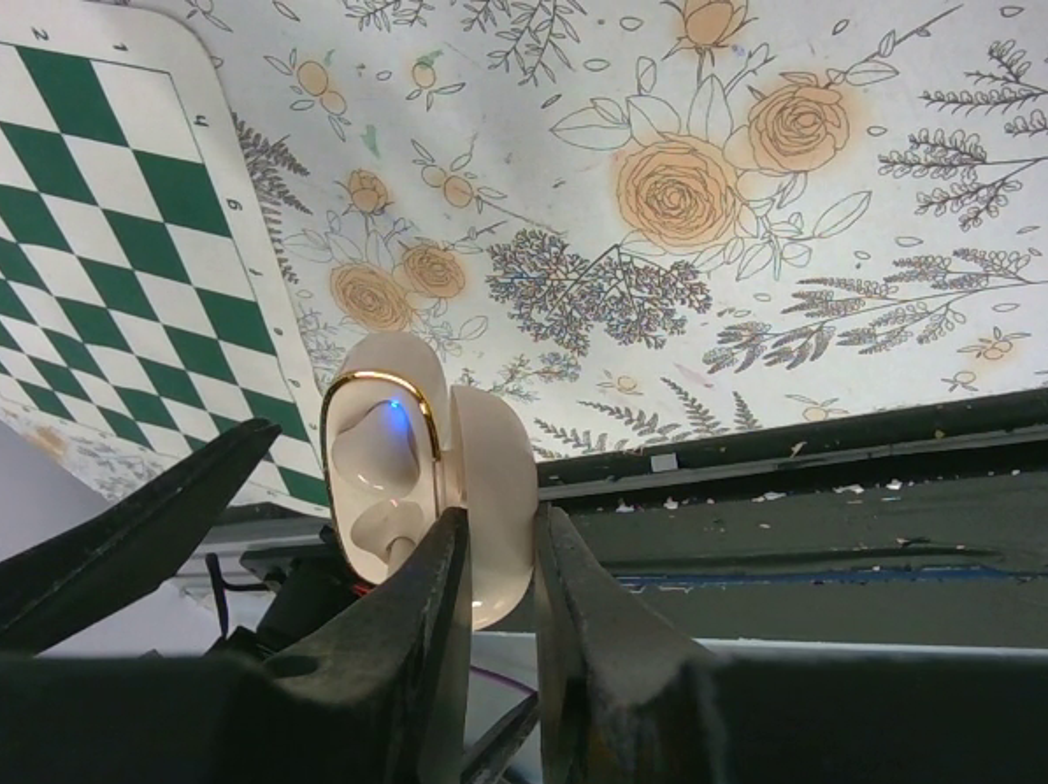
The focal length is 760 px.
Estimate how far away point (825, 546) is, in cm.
34.4
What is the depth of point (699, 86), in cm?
21.0
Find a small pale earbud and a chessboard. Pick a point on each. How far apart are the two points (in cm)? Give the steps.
Small pale earbud: at (373, 451), depth ~ 14.3 cm
Chessboard: at (6, 132), depth ~ 33.4 cm
Difference in the image plane ~ 24.0 cm
Depth difference = 33.4 - 14.3 = 19.1 cm
Straight-line distance = sqrt(difference in the image plane**2 + depth difference**2) = sqrt(24.0**2 + 19.1**2) = 30.7 cm
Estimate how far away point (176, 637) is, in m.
0.804
